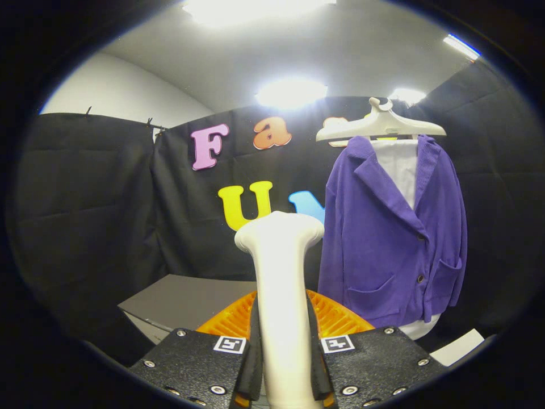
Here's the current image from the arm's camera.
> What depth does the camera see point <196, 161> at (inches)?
41.3 in
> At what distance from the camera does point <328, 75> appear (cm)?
197.5 cm
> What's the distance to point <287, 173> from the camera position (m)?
1.017 m
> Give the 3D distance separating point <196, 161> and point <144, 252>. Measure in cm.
69.0 cm
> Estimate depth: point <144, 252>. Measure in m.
0.843 m
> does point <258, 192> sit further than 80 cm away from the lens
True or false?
True
